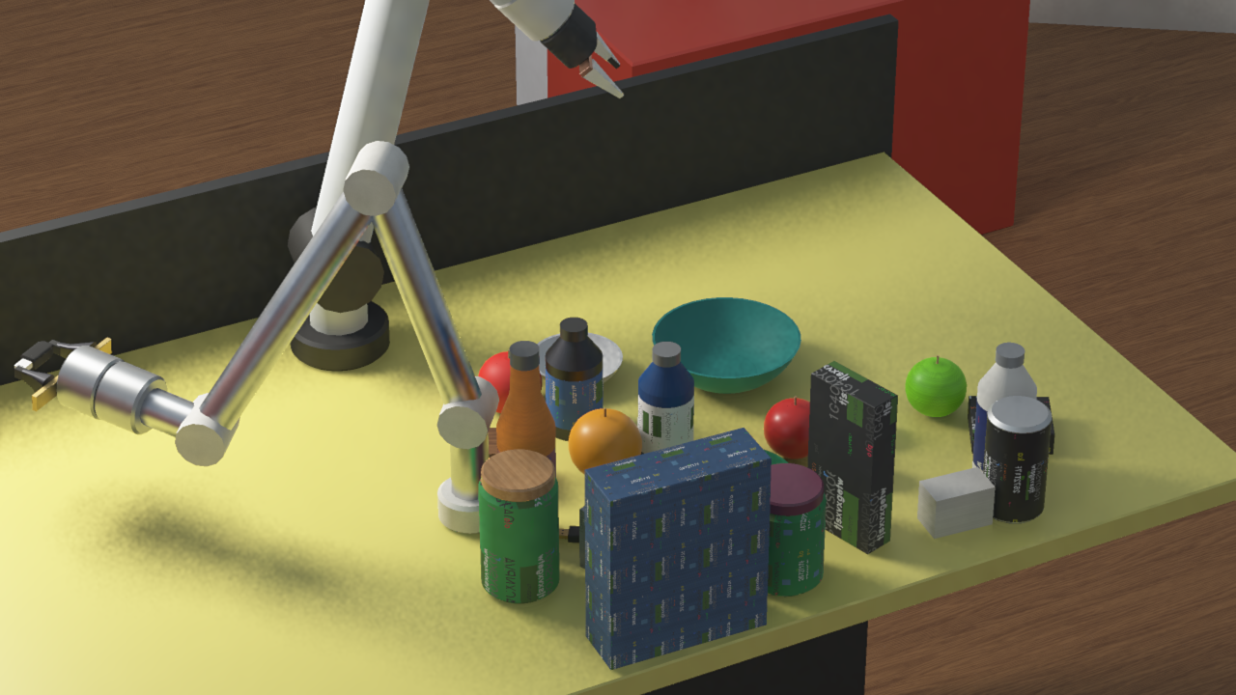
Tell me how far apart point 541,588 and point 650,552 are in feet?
0.59

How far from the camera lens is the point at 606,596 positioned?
318.4 cm

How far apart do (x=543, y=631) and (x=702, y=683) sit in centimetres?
115.2

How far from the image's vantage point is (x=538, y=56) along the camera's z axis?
18.462 feet

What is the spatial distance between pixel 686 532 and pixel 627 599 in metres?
0.09

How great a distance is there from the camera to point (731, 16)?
5.25 metres

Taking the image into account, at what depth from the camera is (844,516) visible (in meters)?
3.39

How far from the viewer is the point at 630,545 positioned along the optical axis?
3.15 meters

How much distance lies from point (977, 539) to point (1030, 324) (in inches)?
16.63

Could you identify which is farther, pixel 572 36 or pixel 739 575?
pixel 572 36

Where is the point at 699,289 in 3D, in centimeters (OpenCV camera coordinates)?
(9.5, -6.8, 381.6)

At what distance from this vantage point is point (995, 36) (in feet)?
17.83

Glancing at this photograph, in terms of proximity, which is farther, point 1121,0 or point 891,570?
point 1121,0

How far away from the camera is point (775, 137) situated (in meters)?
3.99

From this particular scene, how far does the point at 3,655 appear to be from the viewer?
3.25 m

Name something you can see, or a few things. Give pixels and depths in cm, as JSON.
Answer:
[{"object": "jar", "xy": [519, 526], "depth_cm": 325.6}, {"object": "can", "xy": [1018, 457], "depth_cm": 337.7}]

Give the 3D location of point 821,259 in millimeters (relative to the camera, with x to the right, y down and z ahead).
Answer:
(239, -104, 3871)

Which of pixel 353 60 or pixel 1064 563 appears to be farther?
pixel 1064 563
